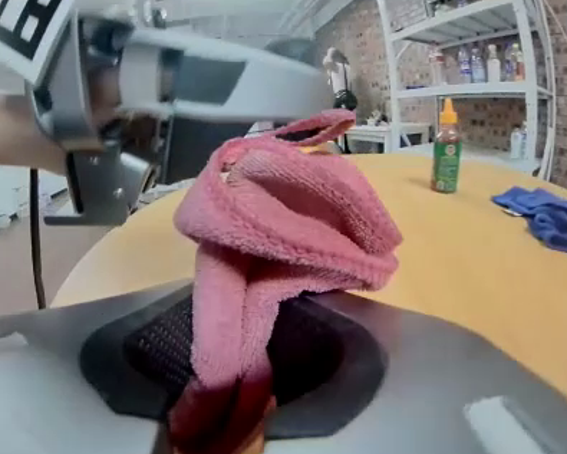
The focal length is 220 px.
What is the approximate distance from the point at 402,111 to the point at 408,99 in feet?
0.463

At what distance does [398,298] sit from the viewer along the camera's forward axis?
7.90 inches

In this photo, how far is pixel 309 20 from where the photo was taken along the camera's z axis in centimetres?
264.3

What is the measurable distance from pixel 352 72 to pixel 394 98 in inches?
60.58

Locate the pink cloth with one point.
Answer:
(279,227)

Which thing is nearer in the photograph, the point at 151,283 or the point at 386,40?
the point at 151,283

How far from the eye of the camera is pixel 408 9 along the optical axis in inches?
52.58

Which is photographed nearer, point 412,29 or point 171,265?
point 171,265

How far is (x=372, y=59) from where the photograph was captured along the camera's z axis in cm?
204.7

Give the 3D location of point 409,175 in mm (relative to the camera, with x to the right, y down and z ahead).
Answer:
(319, -112, 514)

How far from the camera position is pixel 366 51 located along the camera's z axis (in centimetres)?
205.7

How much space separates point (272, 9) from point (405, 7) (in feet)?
6.602

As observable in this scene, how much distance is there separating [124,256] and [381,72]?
2.835 metres

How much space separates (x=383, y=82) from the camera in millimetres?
2060

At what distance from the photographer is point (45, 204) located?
2711mm

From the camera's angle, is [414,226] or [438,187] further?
[438,187]

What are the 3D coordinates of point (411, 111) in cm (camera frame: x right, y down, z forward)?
(135.4, -108.2, 191.2)

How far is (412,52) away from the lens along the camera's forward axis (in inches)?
62.33
